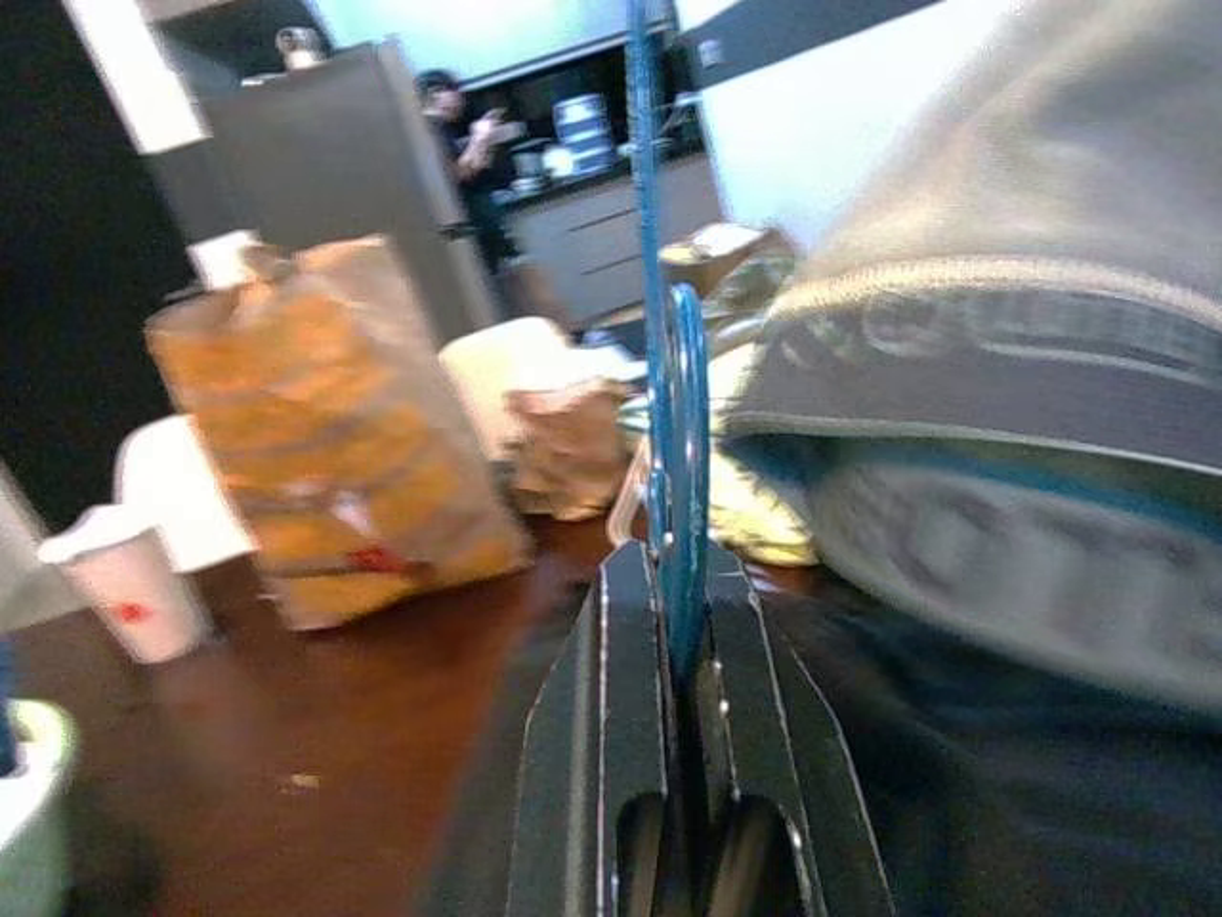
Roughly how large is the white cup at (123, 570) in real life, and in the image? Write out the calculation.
Physical span ≈ 14.5 cm
Opposite edges: (78, 522), (195, 646)
Span in the image = √((195 − 78)² + (646 − 522)²) = 170 px
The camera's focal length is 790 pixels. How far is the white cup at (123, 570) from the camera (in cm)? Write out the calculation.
Depth = focal length × physical span ÷ span in the image = 790 × 14.5 ÷ 170 = 67.4 cm
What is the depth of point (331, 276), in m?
0.552
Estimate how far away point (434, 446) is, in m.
0.579
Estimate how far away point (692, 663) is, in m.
0.080
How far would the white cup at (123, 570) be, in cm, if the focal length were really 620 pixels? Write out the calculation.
Depth = focal length × physical span ÷ span in the image = 620 × 14.5 ÷ 170 = 52.9 cm
